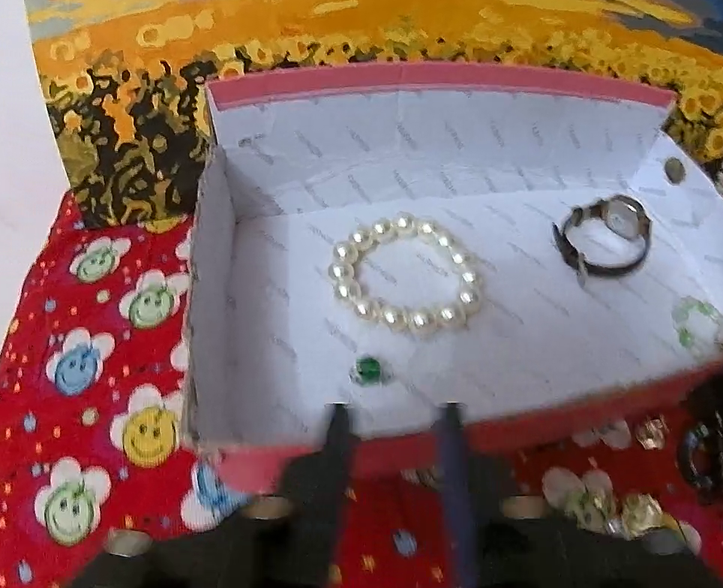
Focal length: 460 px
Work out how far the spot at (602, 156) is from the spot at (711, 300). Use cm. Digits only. 12.0
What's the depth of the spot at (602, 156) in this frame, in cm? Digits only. 27.2
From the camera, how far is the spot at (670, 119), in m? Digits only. 0.270
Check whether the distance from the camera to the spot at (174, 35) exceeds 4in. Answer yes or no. Yes.
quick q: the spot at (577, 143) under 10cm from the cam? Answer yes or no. No.
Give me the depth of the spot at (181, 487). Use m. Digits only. 0.167
